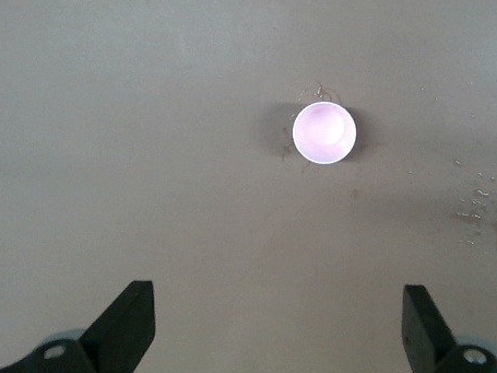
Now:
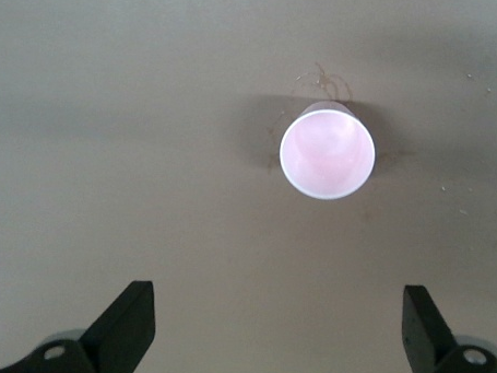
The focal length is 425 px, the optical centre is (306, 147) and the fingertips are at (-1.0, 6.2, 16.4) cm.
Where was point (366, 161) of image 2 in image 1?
[352, 139]
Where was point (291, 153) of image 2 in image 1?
[299, 137]
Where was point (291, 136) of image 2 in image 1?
[297, 123]
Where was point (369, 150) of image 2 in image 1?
[354, 131]
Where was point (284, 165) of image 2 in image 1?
[294, 151]
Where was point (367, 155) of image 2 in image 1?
[353, 135]
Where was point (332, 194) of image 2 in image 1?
[328, 160]
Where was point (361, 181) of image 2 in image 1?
[348, 154]
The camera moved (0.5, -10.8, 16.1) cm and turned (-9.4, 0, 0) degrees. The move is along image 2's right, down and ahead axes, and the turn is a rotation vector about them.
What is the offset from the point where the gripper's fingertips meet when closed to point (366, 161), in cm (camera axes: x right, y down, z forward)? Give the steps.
In image 1: (352, 139)
Lens distortion: small
Without the rotation = (352, 139) rotated by (9.4, 0, 0) degrees = (353, 68)
Shift in y = 68 - 161 = -93 px
Pixels from centre = 68 - 147 = -79 px
Depth = (focal length * move down - pixels from centre * move ahead) / shift = (425 * (-10.8) - (-79) * 16.1) / (-93) = (-4590 - (-1271.9)) / (-93) = -3318.1 / (-93) = 35.7 cm
Right of the camera = (x - centre x) * depth / focal length = (366 - 306) * 35.7 / 425 = 5.0 cm
Down from the camera = (y - centre y) * depth / focal length = (161 - 147) * 35.7 / 425 = 1.2 cm
From the fingertips = (right, down, depth) - fingertips = (5.0, 1.2, 35.7) - (-1.0, 6.2, 16.4) = (6.0, -5.0, 19.3) cm
Is that point where the fingertips would close? no
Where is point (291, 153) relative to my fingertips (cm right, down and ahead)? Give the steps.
In image 1: (299, 137)
Lens distortion: small
Without the rotation = (299, 137) rotated by (9.4, 0, 0) degrees = (299, 66)
Shift in y = 66 - 153 = -87 px
Pixels from centre = 66 - 147 = -81 px
Depth = (focal length * move down - pixels from centre * move ahead) / shift = (425 * (-10.8) - (-81) * 16.1) / (-87) = (-4590 - (-1304.1)) / (-87) = -3285.9 / (-87) = 37.8 cm
Right of the camera = (x - centre x) * depth / focal length = (291 - 306) * 37.8 / 425 = -1.3 cm
Down from the camera = (y - centre y) * depth / focal length = (153 - 147) * 37.8 / 425 = 0.5 cm
From the fingertips = (right, down, depth) - fingertips = (-1.3, 0.5, 37.8) - (-1.0, 6.2, 16.4) = (-0.3, -5.7, 21.4) cm
Is that point where the fingertips would close? no
